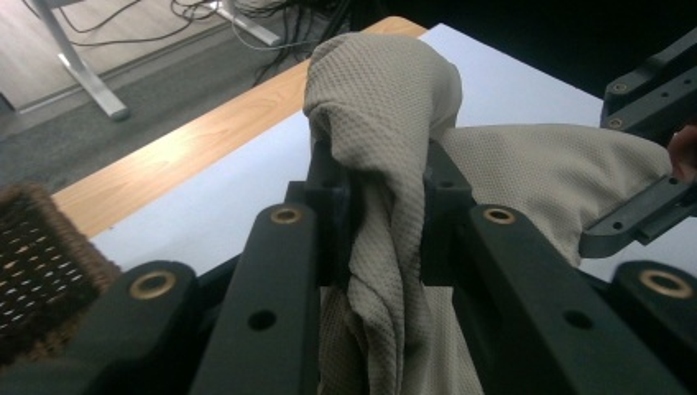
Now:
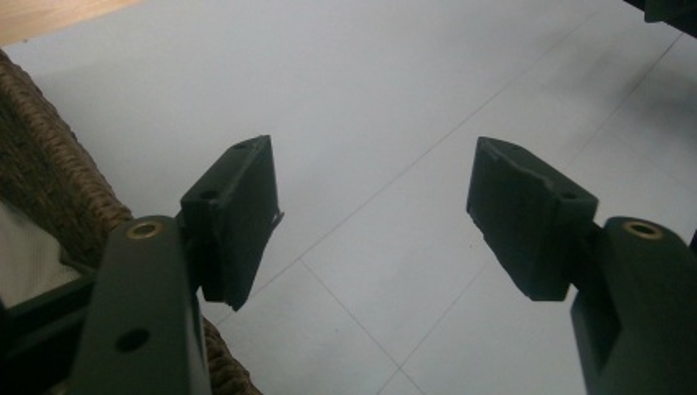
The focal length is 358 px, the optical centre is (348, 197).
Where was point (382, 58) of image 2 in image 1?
hidden
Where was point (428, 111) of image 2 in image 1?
hidden
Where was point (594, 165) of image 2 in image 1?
hidden
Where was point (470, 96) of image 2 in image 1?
hidden
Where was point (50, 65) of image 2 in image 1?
[133, 250]
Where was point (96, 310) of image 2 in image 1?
on the gripper
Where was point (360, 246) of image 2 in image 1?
out of view
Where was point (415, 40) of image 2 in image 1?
hidden
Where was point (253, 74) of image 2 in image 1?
hidden
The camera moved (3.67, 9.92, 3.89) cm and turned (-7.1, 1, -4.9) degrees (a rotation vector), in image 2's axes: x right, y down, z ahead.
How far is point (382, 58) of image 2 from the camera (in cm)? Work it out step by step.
Match in image 1: hidden, so can't triangulate
Depth by eye ≈ 34.9 cm
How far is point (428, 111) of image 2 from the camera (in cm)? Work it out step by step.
Match in image 1: hidden, so can't triangulate
Depth by eye ≈ 32.3 cm
